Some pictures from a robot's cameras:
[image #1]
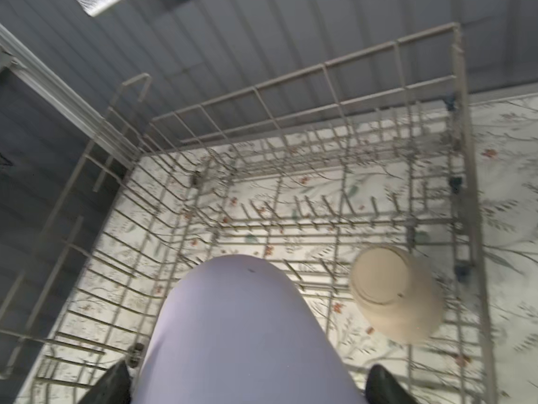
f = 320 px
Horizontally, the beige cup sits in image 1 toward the right.
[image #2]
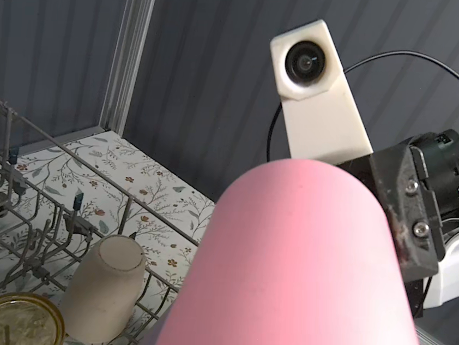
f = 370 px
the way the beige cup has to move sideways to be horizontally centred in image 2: right.
